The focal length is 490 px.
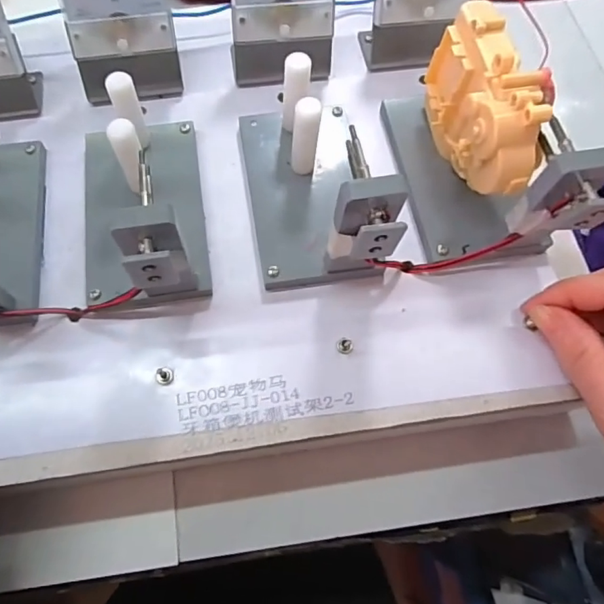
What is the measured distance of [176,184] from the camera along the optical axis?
29.4 cm

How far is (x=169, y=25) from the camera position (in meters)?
0.287

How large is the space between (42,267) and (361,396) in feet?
0.633

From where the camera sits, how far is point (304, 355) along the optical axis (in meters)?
0.266

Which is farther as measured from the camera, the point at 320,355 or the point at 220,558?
the point at 220,558

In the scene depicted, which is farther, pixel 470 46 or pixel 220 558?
pixel 220 558

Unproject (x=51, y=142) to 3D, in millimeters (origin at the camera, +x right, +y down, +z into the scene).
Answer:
(-163, -103, 301)

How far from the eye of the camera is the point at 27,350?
0.833ft

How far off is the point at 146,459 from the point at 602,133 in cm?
44.8

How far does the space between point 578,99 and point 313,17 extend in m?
0.285

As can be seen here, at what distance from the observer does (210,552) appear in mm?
293

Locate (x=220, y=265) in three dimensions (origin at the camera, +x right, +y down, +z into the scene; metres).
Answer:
(-0.048, -0.022, 0.281)

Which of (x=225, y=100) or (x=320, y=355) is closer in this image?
(x=320, y=355)

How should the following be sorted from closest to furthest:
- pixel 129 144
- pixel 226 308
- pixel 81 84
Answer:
1. pixel 129 144
2. pixel 226 308
3. pixel 81 84

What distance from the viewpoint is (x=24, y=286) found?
25.9 centimetres

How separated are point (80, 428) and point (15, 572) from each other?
0.111 m

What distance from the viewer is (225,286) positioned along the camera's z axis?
27.6 cm

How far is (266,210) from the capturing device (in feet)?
0.931

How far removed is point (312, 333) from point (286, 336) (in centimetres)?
1.5

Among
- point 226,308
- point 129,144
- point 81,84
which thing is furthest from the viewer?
point 81,84

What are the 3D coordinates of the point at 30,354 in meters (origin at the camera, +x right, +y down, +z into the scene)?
(-0.147, 0.028, 0.254)

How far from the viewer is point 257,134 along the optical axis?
30.5cm

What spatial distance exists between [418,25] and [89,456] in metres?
0.324
